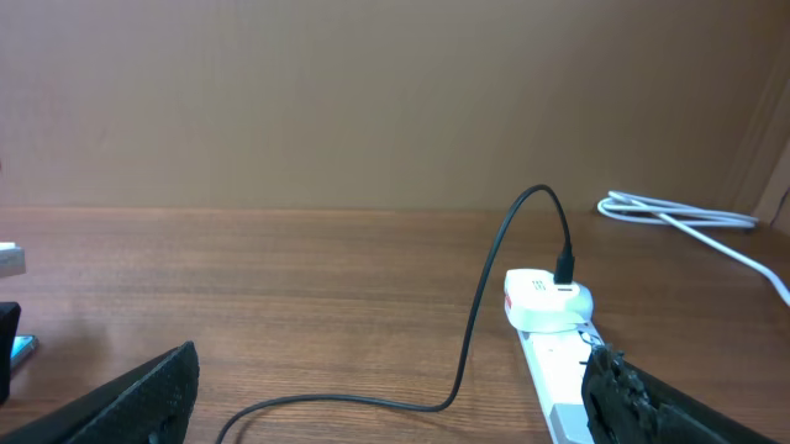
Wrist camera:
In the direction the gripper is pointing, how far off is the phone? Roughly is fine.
Around 0.20 m.

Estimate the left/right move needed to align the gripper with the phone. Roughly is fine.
0.32 m left.

